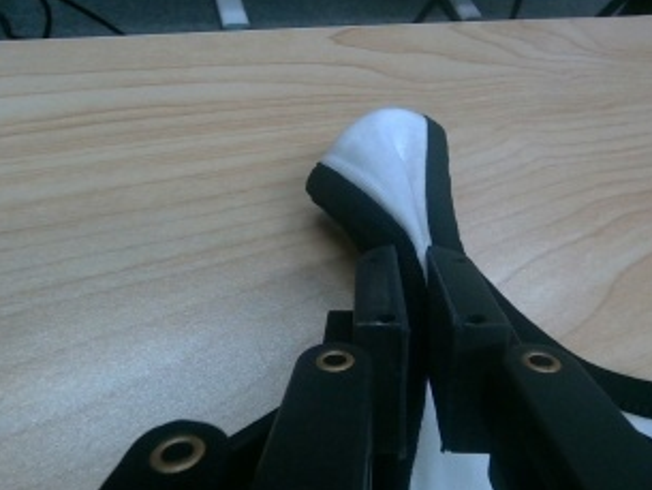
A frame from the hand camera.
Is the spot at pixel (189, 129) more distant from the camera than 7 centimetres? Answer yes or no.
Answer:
Yes
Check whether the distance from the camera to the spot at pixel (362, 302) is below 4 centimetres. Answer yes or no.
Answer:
No
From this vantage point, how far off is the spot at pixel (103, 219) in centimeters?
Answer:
Approximately 12.7 centimetres
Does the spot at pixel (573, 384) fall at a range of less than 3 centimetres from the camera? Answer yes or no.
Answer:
No
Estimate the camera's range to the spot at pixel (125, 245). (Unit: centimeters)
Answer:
Approximately 12.3 centimetres
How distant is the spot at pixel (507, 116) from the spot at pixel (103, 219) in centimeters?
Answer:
Approximately 14.2 centimetres
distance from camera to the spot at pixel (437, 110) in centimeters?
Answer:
Approximately 16.8 centimetres
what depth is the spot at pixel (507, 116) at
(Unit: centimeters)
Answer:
Approximately 17.1 centimetres
